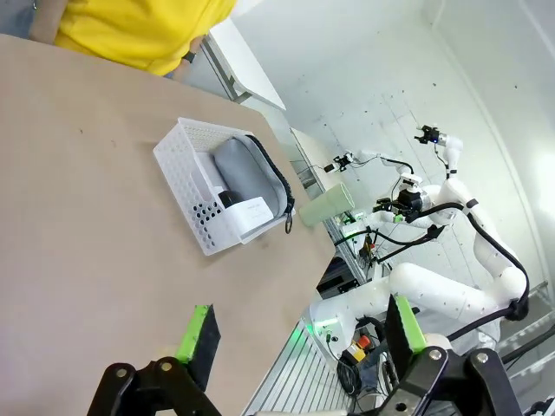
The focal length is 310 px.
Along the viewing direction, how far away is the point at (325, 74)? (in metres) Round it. 3.4 m
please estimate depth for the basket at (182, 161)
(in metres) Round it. 0.4 m
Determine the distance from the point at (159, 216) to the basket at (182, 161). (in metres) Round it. 0.1 m
